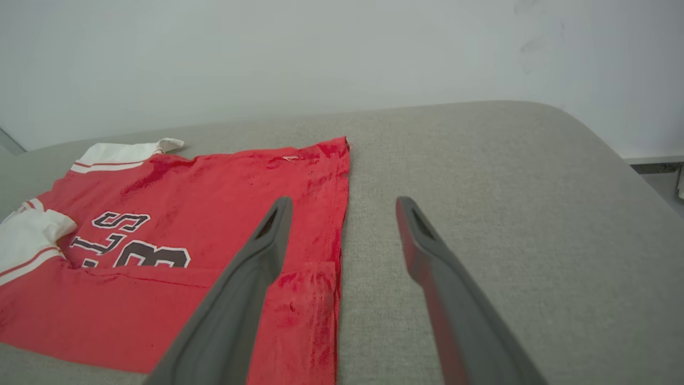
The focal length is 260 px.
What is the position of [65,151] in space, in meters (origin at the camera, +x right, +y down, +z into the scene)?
(-0.529, -0.072, 0.477)

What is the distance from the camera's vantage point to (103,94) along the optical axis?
623mm

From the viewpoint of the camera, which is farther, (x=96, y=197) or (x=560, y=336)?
(x=96, y=197)

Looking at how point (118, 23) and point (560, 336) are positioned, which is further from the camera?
point (118, 23)

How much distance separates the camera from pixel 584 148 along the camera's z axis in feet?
1.00

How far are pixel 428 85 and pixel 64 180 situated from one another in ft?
2.17

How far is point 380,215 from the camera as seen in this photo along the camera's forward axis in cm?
25.1

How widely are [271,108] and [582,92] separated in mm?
692

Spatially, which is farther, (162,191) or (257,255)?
(162,191)

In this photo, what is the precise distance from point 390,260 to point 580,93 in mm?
641

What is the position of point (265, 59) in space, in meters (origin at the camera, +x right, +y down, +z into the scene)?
(-0.158, -0.271, 0.546)

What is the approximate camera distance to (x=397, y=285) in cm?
20.4

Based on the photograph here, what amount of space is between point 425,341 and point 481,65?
1.797ft

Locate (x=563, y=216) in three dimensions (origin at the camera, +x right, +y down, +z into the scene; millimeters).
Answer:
(204, 26, 234)

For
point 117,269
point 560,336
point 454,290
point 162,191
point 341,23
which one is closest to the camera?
point 454,290

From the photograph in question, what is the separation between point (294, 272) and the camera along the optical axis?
8.51 inches

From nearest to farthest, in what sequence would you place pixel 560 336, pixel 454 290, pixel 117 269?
pixel 454 290
pixel 560 336
pixel 117 269

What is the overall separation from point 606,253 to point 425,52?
45.4cm

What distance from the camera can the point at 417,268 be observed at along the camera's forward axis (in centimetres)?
8.3

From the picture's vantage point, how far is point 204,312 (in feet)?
0.20

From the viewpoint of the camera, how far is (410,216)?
3.71 inches

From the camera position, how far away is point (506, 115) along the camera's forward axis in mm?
372

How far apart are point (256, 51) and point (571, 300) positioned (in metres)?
0.61
